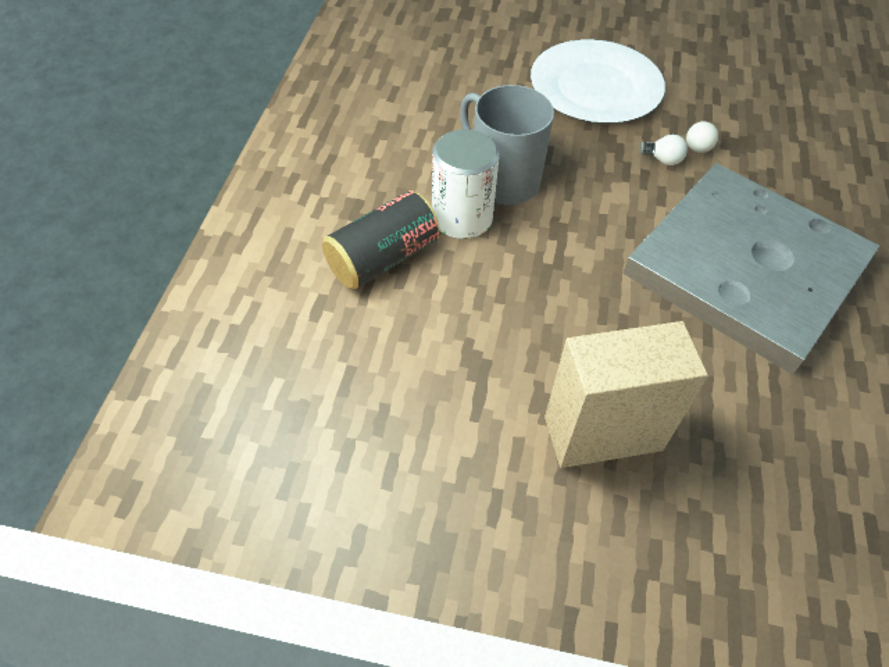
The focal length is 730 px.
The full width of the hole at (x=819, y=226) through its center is 2.4 cm.
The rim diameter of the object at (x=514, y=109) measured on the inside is 8.8 cm.
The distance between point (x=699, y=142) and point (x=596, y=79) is 19.4 cm.
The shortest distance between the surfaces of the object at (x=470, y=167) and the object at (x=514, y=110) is 0.7 cm.
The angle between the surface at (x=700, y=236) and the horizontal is 0°.
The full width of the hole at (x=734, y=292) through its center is 3.5 cm.
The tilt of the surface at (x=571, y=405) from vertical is 0°.
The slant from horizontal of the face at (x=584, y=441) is 90°.
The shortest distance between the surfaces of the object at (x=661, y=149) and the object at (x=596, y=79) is 5.3 cm.
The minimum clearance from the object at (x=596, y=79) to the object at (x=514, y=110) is 9.9 cm.
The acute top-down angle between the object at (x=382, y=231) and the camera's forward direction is 49°.
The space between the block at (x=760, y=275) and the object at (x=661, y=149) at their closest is 3.9 cm.
